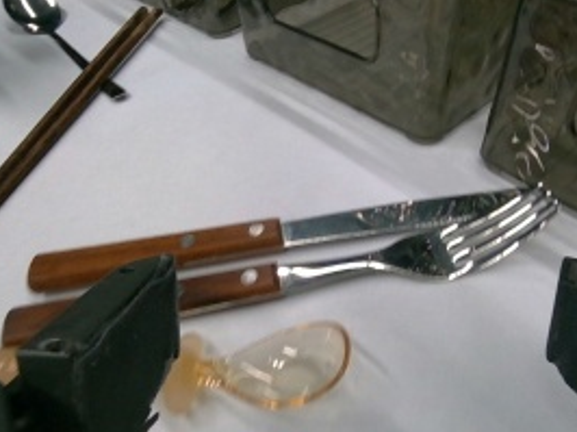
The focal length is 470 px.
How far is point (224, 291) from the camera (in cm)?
16.7
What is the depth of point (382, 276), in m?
0.18
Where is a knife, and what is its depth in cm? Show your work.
Position in the image: (68, 270)
Opposite edges: (29, 275), (514, 199)
Apparent span = sqrt((514 - 29)**2 + (275 - 199)**2) = 491 px
True span ~ 18.9 cm
Depth = focal length * true span / apparent span = 470 * 18.9 / 491 = 18.1 cm
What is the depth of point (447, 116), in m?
0.22
